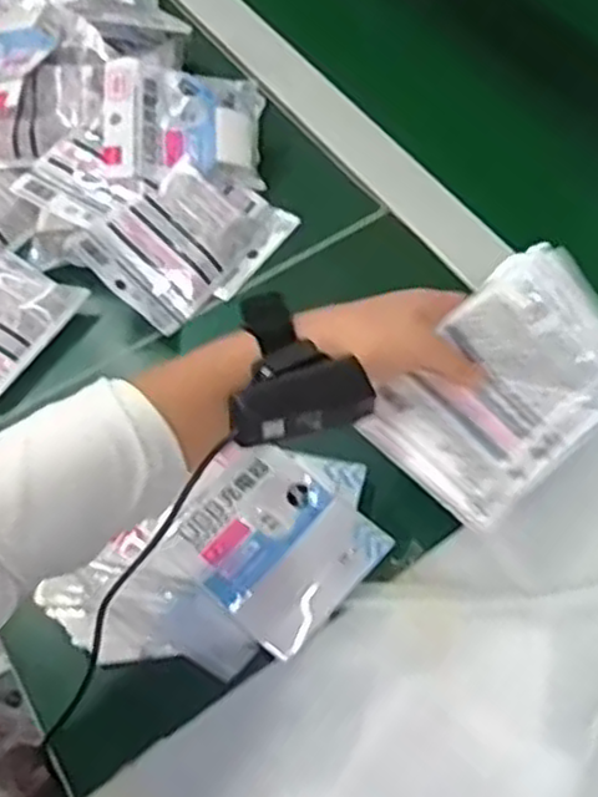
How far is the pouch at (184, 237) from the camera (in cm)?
64.5
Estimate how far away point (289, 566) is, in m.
0.51
